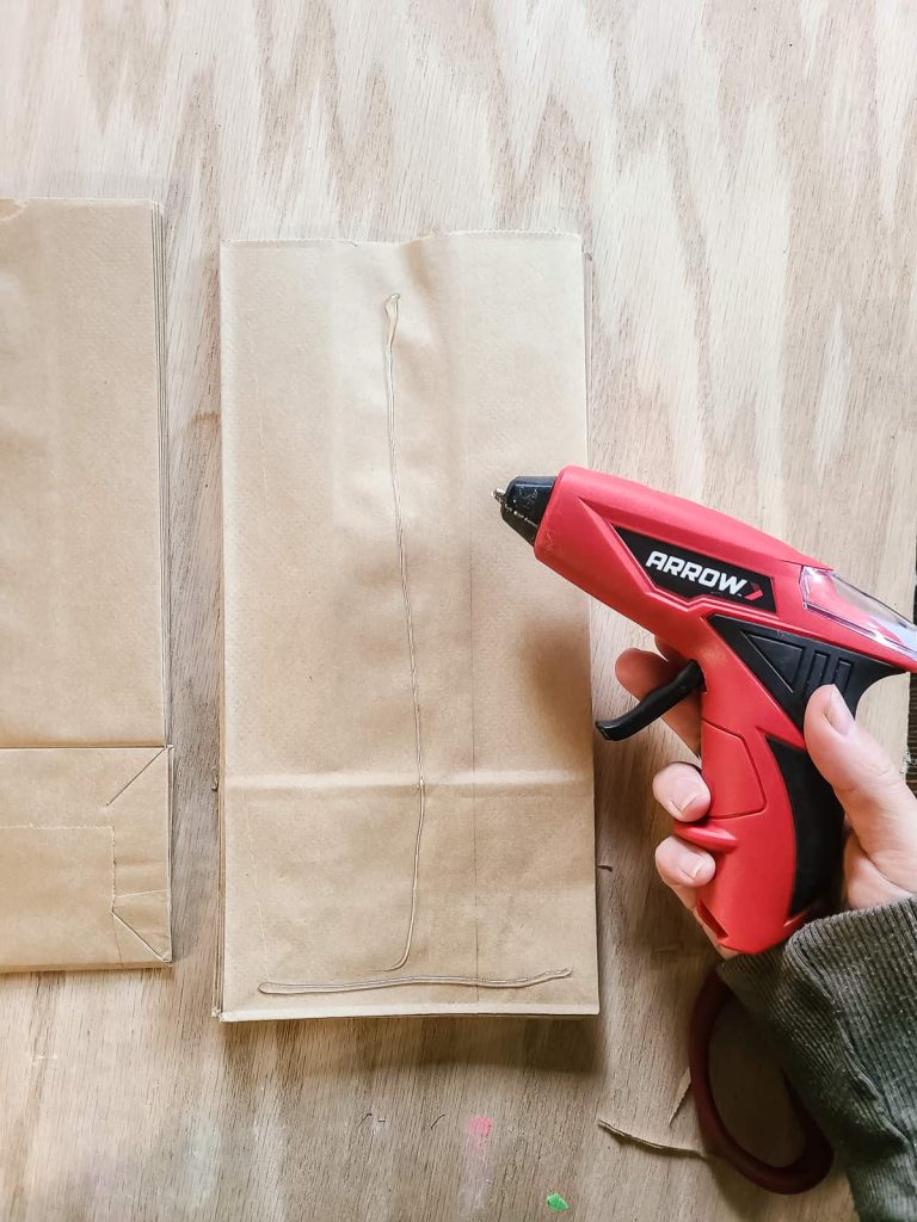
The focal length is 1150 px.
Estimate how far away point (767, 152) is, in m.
0.428
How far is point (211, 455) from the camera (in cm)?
42.4
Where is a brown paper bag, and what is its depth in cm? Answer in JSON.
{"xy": [401, 630], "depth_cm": 41.2}
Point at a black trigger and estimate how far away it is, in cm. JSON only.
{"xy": [653, 704], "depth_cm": 38.2}
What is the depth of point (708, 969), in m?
0.423
